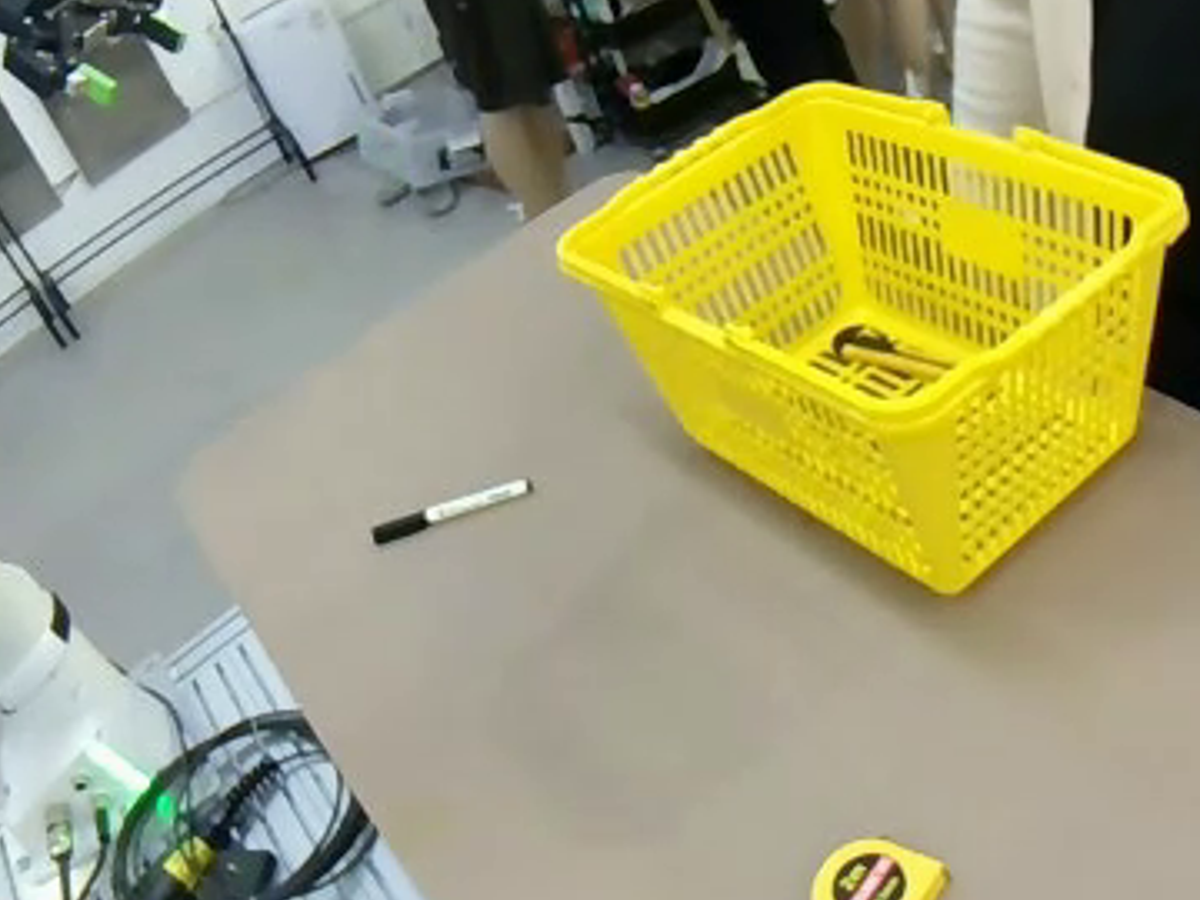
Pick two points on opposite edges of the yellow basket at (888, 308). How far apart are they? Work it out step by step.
True size ≈ 27.4 cm
Edge pixels: (761, 479), (972, 135)
Size in pixels = sqrt((972 - 761)^2 + (479 - 135)^2) = 404 px
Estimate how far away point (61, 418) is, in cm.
332.5
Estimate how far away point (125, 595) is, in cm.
259.8
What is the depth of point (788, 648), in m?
0.755
